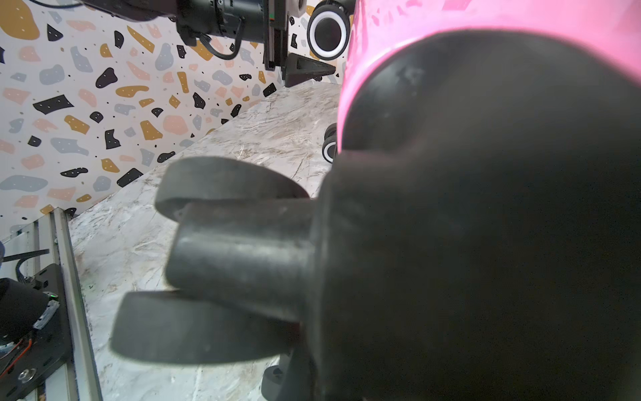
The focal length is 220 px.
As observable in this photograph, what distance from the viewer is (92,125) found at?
51.7cm

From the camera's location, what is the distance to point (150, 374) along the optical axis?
0.246 meters

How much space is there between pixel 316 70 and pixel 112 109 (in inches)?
20.58

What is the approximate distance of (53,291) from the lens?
34.0 centimetres

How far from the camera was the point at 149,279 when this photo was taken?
33.3 centimetres

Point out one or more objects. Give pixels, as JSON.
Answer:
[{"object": "black corner housing", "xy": [485, 209]}, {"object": "castor", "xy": [207, 326]}]

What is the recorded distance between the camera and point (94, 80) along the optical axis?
497mm

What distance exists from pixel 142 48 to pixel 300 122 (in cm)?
40.8

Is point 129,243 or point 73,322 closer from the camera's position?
point 73,322

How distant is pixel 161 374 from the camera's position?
9.62 inches

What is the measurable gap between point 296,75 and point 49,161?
0.581m

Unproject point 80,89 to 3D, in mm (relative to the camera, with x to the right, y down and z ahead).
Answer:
(-512, -223, 486)

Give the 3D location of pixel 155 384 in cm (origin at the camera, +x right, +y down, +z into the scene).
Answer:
(-17.1, 18.4, 23.9)

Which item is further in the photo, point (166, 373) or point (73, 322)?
point (73, 322)

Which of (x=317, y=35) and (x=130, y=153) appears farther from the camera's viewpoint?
(x=130, y=153)

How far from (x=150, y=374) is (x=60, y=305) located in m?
0.207

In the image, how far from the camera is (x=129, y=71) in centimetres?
53.2

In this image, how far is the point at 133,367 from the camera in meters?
0.254
